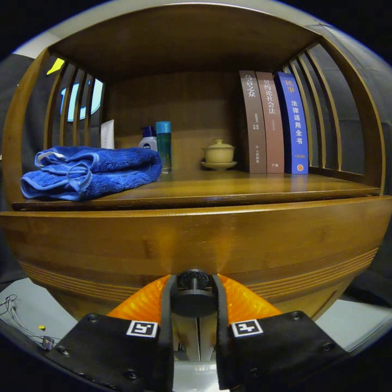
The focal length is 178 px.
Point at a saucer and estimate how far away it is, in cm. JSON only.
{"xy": [219, 166], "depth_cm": 39.0}
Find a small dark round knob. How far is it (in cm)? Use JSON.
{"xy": [193, 280], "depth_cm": 12.2}
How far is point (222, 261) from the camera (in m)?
0.130
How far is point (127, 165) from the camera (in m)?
0.214
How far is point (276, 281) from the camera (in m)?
0.136
